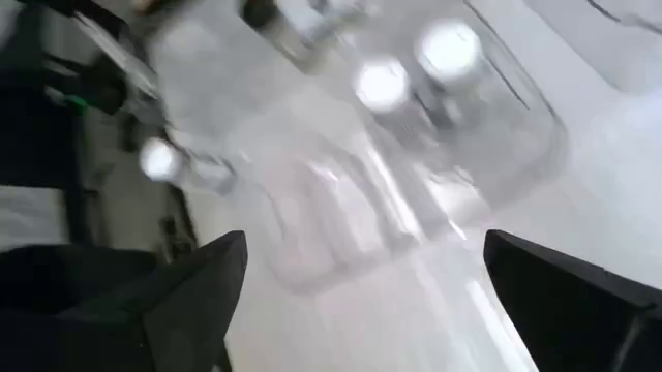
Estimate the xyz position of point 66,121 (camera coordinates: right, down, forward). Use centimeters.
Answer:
(-176.0, -42.9, 216.3)

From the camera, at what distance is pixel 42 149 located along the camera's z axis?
200.0 cm

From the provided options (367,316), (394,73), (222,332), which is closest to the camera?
(222,332)

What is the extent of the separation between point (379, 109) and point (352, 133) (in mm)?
136

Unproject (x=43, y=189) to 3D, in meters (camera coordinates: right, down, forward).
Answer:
(-1.765, 0.014, 2.000)

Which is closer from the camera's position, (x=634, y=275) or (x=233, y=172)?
(x=634, y=275)

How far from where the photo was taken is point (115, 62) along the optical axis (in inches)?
23.13

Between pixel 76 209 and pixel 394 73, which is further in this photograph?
pixel 76 209

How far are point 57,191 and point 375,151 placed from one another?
2.435 m

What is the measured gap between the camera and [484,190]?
33.6 centimetres

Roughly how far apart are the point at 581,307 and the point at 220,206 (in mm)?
474

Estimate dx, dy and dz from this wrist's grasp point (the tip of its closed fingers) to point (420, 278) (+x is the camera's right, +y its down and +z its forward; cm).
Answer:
(7.7, 7.7, 24.1)

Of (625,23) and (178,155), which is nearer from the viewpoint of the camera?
(625,23)

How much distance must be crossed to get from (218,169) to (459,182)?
1.015ft

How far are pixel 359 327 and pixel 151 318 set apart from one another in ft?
1.122

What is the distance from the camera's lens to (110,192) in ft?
6.589

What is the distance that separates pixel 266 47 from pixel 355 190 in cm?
26.7

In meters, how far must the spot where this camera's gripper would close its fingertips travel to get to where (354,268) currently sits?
0.285

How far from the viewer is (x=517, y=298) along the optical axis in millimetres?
90

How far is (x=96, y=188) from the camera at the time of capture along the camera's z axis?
208.7 cm

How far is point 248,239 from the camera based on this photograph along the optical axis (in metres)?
0.457

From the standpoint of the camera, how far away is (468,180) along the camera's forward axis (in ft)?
1.130

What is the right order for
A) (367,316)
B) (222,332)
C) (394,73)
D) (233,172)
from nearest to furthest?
(222,332) < (394,73) < (367,316) < (233,172)

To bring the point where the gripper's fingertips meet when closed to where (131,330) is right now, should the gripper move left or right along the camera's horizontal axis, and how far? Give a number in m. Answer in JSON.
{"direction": "left", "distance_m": 0.045}

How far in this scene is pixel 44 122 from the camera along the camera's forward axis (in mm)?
2046

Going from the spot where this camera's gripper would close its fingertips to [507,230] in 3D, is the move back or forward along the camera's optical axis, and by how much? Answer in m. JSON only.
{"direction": "forward", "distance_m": 0.213}

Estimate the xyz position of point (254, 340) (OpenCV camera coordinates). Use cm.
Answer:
(-10.5, 19.6, 42.7)
